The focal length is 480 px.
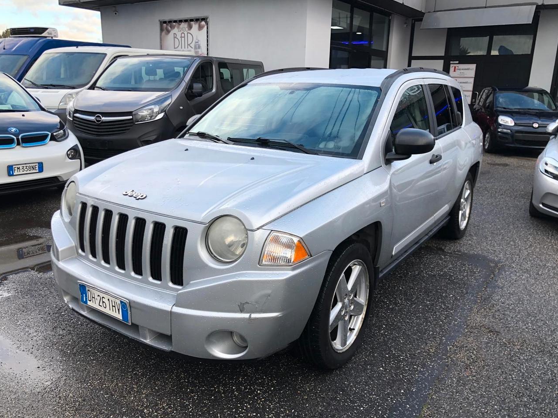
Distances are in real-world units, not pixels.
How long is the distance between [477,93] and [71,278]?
564 inches

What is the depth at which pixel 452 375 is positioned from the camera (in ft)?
9.34

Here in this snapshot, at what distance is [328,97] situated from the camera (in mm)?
3568

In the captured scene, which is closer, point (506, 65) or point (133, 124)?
point (133, 124)

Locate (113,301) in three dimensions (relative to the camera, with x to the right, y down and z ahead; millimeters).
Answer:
(-861, 482, 2484)

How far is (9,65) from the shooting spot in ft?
34.6

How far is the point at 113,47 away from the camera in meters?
9.95

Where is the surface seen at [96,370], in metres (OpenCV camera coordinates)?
(-1.07, 0.95, 2.80)

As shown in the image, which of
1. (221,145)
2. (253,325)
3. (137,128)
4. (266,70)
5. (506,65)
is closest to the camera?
(253,325)

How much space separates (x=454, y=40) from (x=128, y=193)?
17236mm

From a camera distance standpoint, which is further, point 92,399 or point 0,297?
point 0,297

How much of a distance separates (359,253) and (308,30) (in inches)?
419

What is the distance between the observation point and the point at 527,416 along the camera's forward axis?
2516 mm

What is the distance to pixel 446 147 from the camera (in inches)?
170

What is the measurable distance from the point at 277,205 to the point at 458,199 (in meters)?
3.13

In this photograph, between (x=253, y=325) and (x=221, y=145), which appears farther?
(x=221, y=145)

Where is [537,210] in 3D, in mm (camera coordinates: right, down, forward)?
(3255, 14, 6004)

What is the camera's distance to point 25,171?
5707 millimetres

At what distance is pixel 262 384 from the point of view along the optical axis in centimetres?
272

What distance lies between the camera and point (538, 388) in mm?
2740

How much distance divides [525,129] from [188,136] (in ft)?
31.1

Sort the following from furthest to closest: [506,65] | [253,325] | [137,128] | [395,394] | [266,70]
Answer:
1. [506,65]
2. [266,70]
3. [137,128]
4. [395,394]
5. [253,325]

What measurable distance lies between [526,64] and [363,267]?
1578 centimetres
